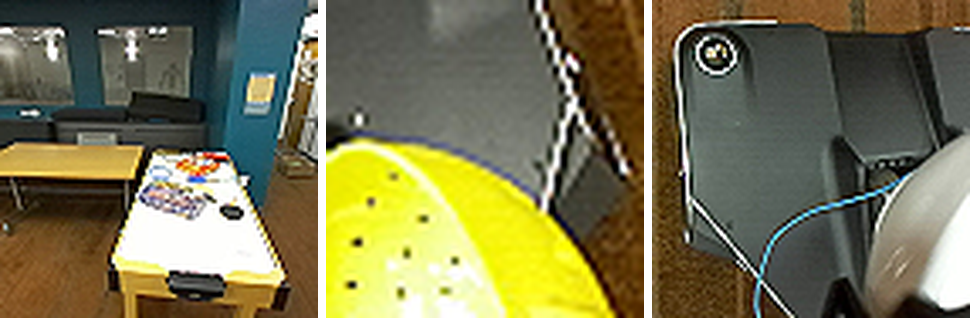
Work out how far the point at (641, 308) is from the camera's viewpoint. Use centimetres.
roughly 68.8 centimeters

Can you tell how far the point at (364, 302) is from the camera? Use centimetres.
roughly 19.8 centimeters

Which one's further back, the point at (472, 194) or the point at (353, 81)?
the point at (353, 81)

